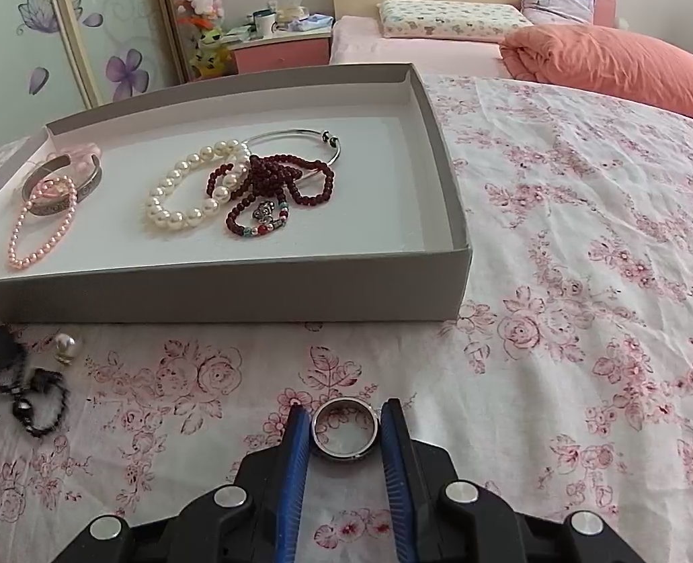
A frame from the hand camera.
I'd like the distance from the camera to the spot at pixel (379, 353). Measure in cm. About 14.4 cm.
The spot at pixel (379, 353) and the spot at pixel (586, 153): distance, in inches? About 8.4 in.
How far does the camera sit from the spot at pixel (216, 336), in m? About 0.153 m.
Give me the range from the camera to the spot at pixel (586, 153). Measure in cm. About 23.9 cm.
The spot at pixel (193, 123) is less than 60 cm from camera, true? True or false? True.
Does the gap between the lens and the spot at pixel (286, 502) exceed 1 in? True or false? True.
